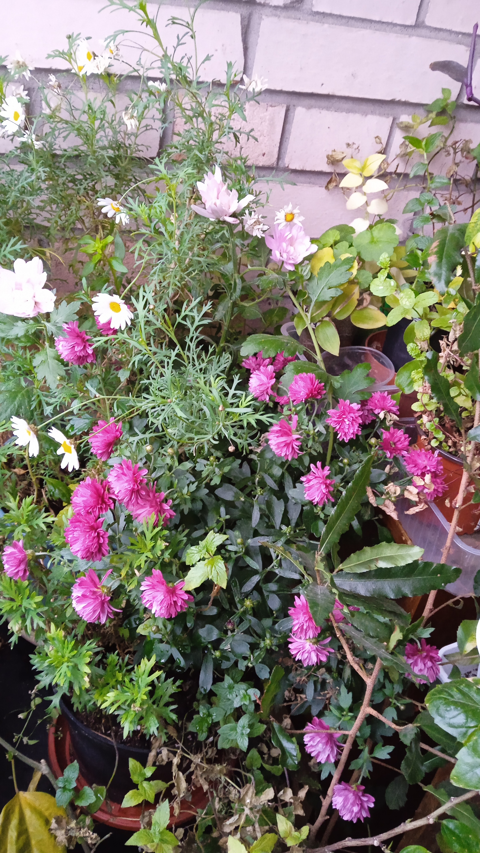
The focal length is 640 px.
The magenta chrysanthemum flower at <87, 537> — how wide is it in reality?
=> 4.2 cm
What's your best estimate of how long the pink brick at <351, 61> is?
=> 25.0 cm
Longest side of the green leaf at <400, 579> — how long?
=> 8.5 cm
